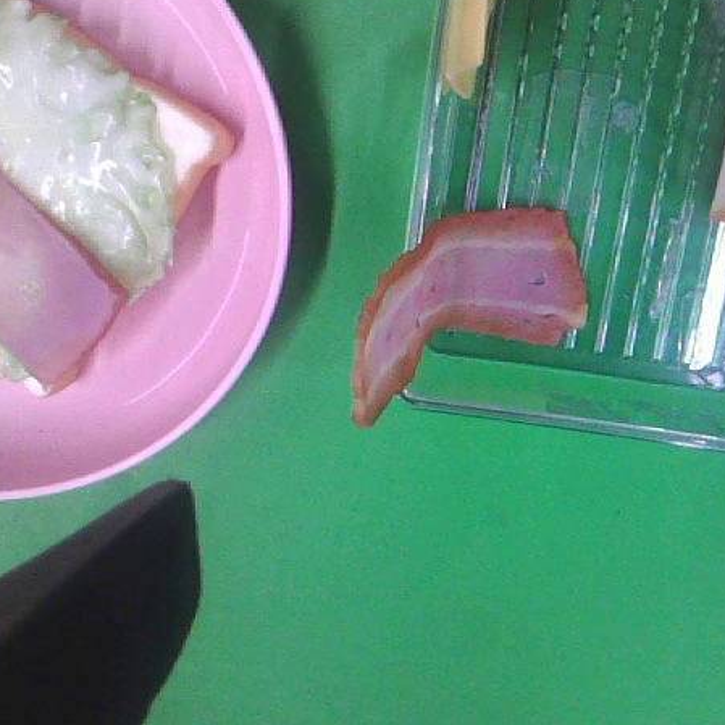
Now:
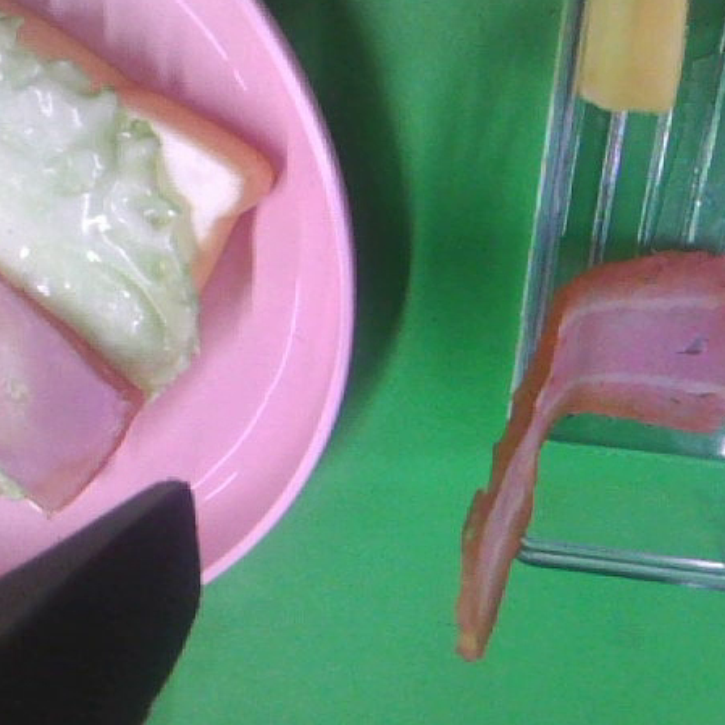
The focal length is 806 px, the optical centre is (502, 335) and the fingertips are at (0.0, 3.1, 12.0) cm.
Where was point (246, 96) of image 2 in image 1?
[219, 84]
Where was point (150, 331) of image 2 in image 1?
[138, 247]
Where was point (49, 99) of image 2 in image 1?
[80, 74]
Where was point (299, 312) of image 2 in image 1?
[247, 248]
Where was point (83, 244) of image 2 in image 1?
[93, 179]
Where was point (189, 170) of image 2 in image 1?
[176, 129]
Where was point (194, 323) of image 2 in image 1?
[171, 241]
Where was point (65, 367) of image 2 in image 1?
[71, 269]
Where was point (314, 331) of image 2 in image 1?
[257, 262]
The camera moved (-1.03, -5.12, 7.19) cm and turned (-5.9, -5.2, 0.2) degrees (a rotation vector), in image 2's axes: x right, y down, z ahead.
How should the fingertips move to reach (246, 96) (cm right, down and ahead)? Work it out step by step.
Match in image 1: (219, 84)
Lens distortion: small
Corrected for the turn = (219, 84) rotated by (5.9, 5.2, -0.2) degrees = (289, -1)
Shift in y = -1 - 96 = -97 px
Pixels from centre = -1 - 335 = -336 px
Depth = (focal length * move down - pixels from centre * move ahead) / shift = (806 * (-5.12) - (-336) * 7.19) / (-97) = (-4126.72 - (-2415.84)) / (-97) = -1710.88 / (-97) = 17.6 cm
Right of the camera = (x - centre x) * depth / focal length = (246 - 502) * 17.6 / 806 = -5.6 cm
Down from the camera = (y - centre y) * depth / focal length = (96 - 335) * 17.6 / 806 = -5.2 cm
Offset = (right, down, depth) - fingertips = (-5.6, -5.2, 17.6) - (0.0, 3.1, 12.0) = (-5.6, -8.3, 5.6) cm
Between the fingers? no
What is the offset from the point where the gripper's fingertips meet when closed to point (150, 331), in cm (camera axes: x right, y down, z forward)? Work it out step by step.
Match in image 1: (138, 247)
Lens distortion: small
Corrected for the turn = (138, 247) rotated by (5.9, 5.2, -0.2) degrees = (217, 168)
Shift in y = 168 - 331 = -163 px
Pixels from centre = 168 - 335 = -167 px
Depth = (focal length * move down - pixels from centre * move ahead) / shift = (806 * (-5.12) - (-167) * 7.19) / (-163) = (-4126.72 - (-1200.73)) / (-163) = -2925.99 / (-163) = 18.0 cm
Right of the camera = (x - centre x) * depth / focal length = (150 - 502) * 18.0 / 806 = -7.9 cm
Down from the camera = (y - centre y) * depth / focal length = (331 - 335) * 18.0 / 806 = -0.1 cm
Offset = (right, down, depth) - fingertips = (-7.9, -0.1, 18.0) - (0.0, 3.1, 12.0) = (-7.9, -3.2, 6.0) cm
Between the fingers? no
